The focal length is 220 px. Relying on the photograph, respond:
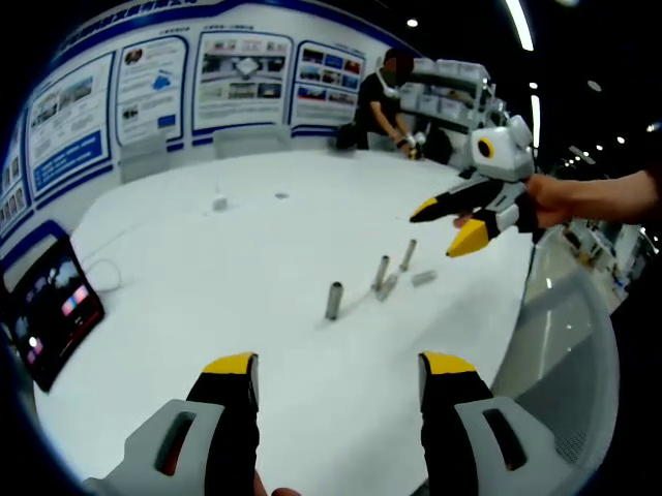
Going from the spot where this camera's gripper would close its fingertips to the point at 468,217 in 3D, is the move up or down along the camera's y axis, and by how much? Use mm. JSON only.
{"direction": "up", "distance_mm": 108}

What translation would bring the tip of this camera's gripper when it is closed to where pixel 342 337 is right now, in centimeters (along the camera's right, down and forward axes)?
(0.6, 4.2, 13.3)

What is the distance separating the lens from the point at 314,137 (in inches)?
91.52

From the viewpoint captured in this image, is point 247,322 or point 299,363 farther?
point 247,322

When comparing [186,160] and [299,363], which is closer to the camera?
[299,363]

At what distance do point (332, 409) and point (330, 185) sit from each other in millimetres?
614

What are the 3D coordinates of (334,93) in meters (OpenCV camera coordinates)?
(-0.005, -1.876, 2.084)

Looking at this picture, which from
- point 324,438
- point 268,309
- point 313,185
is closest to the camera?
point 324,438

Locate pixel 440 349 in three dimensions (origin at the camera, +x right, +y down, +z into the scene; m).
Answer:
(0.136, 0.125, 0.241)

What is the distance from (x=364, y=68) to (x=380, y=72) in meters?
1.403

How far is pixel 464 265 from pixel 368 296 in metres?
0.248

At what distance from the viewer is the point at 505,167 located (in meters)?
0.179

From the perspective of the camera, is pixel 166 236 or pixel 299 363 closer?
pixel 299 363

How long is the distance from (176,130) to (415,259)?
6.947ft

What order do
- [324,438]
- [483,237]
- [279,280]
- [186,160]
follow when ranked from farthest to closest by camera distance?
[186,160] → [279,280] → [483,237] → [324,438]

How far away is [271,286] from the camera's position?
0.298 meters

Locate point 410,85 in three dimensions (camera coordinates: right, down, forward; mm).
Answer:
(1063, -2383, 2305)

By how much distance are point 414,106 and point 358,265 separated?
276.8cm

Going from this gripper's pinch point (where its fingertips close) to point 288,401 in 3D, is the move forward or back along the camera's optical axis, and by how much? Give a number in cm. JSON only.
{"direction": "forward", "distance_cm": 6.0}

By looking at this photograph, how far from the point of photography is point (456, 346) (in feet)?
0.802

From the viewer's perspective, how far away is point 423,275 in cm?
34.4

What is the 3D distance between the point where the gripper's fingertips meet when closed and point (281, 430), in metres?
0.122

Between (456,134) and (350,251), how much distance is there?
102.63 inches

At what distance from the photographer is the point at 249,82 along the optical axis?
1482 millimetres

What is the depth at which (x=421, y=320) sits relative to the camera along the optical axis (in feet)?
0.915

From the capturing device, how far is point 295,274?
326 millimetres

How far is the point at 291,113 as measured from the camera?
1.958 metres
